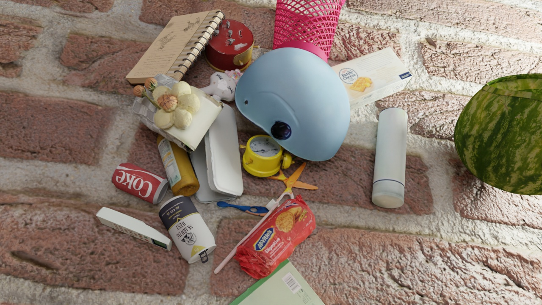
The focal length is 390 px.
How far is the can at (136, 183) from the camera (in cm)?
74.3
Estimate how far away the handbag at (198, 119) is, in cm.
73.0
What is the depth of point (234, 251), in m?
0.74
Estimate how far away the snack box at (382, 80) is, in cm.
96.1
